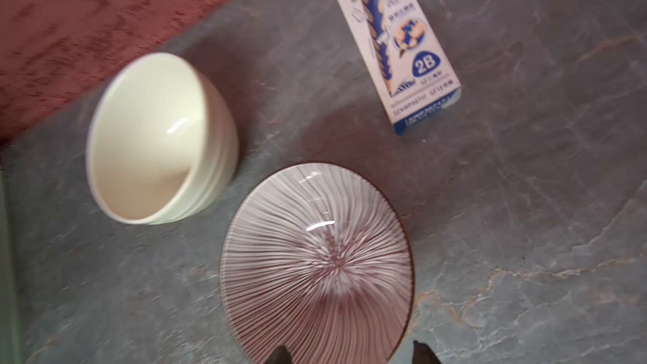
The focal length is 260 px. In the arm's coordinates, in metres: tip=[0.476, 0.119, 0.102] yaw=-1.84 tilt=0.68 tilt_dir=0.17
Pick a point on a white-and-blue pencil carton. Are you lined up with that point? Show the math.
White-and-blue pencil carton: at (407, 53)
Where the gripper would land if lowered vertically: (384, 319)
Error right in the image ~ 0.016 m
Error up in the image ~ 0.162 m
Image right, in the arm's axes = (cos(yaw), sin(yaw)) = (cos(-1.84), sin(-1.84)) = (-0.266, -0.964)
Image up, in the arm's axes = (-sin(yaw), cos(yaw)) = (0.964, -0.266)
Move = error right * image right + error up * image up = 0.016 * (-0.266, -0.964) + 0.162 * (0.964, -0.266) = (0.152, -0.059) m
Target = tip + move = (0.476, 0.119) + (0.152, -0.059) = (0.628, 0.060) m
Distance to move = sqrt(0.152**2 + (-0.059)**2) = 0.163 m
Lined up (within 0.02 m)? 0.163 >= 0.02, so no
